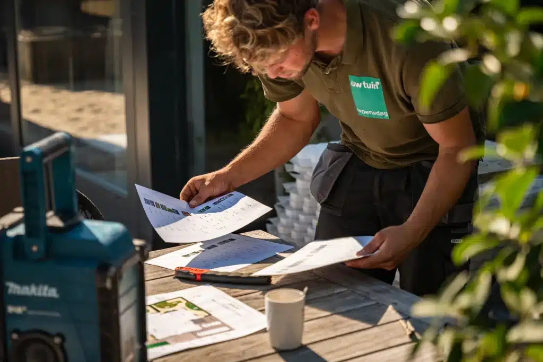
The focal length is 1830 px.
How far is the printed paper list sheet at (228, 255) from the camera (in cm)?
333.7
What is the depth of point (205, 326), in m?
3.02
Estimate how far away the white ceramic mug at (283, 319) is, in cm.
290.0
